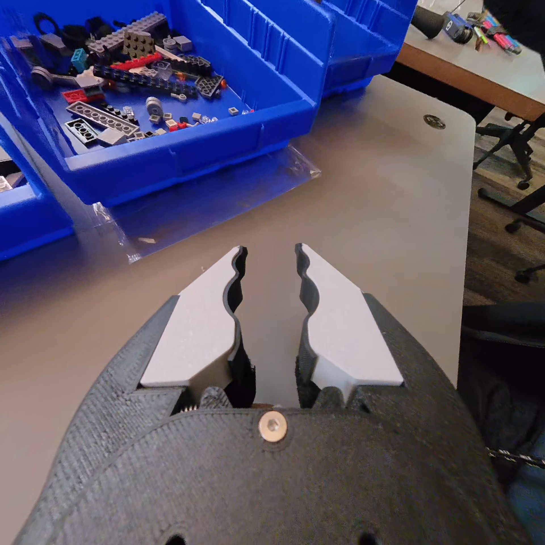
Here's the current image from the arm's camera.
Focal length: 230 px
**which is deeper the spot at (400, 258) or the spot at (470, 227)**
spot at (470, 227)

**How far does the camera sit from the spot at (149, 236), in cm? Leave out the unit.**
18.2

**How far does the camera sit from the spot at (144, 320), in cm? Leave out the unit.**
15.4

